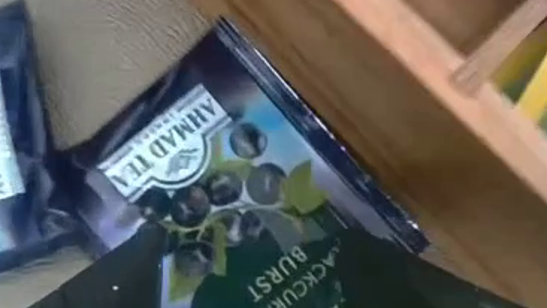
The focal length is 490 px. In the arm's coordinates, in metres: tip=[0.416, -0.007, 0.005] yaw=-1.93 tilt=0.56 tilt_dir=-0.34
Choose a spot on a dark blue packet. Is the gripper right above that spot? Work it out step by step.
Dark blue packet: at (244, 245)
Spot straight below the gripper: (258, 247)
Gap right in the image ≈ -0.003 m
Gap up in the image ≈ 0.000 m
Image right, in the arm's axes = (cos(yaw), sin(yaw)) = (cos(-1.93), sin(-1.93)) = (-0.352, -0.936)
Image up, in the arm's axes = (-sin(yaw), cos(yaw)) = (0.936, -0.352)
Move = gap right * image right + gap up * image up = -0.003 * (-0.352, -0.936) + 0.000 * (0.936, -0.352) = (0.001, 0.003) m
New position = tip + move = (0.416, -0.007) + (0.001, 0.003) = (0.417, -0.004) m
Distance to move = sqrt(0.001^2 + 0.003^2) = 0.003 m
Lined up (within 0.02 m)? 0.003 < 0.02, so yes
